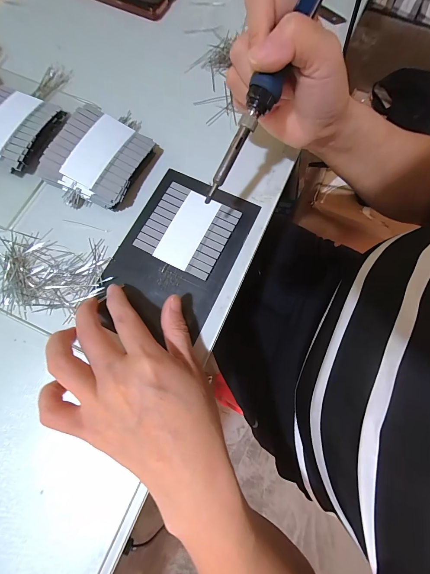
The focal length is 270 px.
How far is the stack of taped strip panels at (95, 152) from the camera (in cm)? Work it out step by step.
Edges: (51, 141), (129, 186)
Physical span: about 9.0 cm
Apparent span = sqrt((129 - 51)^2 + (186 - 141)^2) = 90 px
Depth = focal length * physical span / apparent span = 270 * 9.0 / 90 = 27.0 cm
